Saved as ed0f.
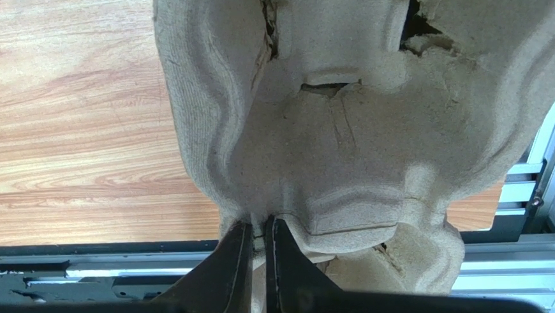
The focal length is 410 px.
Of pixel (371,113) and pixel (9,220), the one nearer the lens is pixel (371,113).
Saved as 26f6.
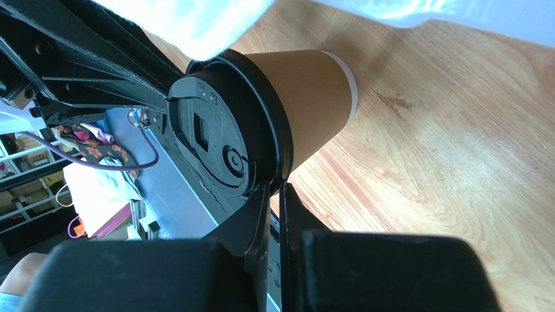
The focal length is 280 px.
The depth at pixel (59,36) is 13.1 centimeters.
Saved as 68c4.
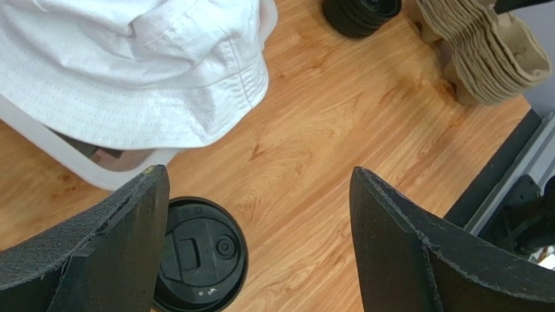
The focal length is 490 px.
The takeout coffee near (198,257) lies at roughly 35.2 centimeters from the camera.
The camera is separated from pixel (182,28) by 30.9 centimeters.
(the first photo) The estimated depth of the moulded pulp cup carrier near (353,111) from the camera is 17.9 centimeters.
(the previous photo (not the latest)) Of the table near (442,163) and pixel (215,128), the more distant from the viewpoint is the table near (442,163).
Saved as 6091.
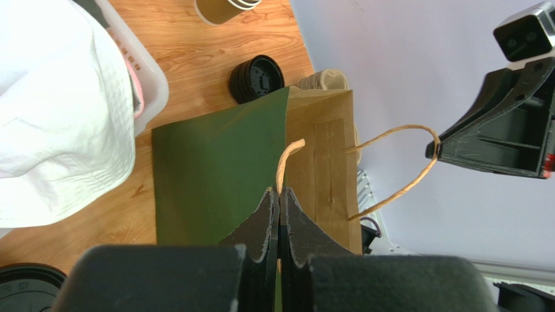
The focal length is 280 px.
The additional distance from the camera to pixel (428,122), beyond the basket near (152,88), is 33.9 centimeters.
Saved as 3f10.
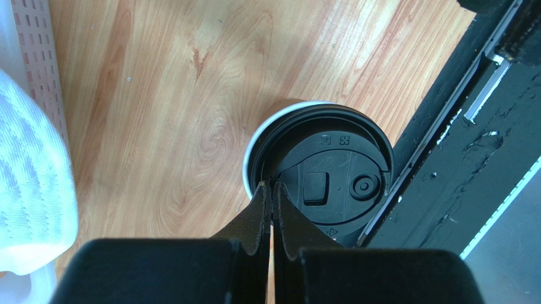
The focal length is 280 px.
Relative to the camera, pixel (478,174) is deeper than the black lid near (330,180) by 13.9 centimeters.
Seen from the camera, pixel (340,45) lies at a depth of 23.6 centimeters.
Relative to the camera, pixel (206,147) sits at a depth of 25.8 centimeters.
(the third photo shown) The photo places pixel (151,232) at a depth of 12.6 centimeters.
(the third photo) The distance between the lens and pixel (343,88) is 63.2 centimeters.
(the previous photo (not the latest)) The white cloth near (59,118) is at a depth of 17.8 centimeters.
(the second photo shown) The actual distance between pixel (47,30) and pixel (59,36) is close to 0.5 centimeters.
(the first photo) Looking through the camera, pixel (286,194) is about 15.4 centimeters away.
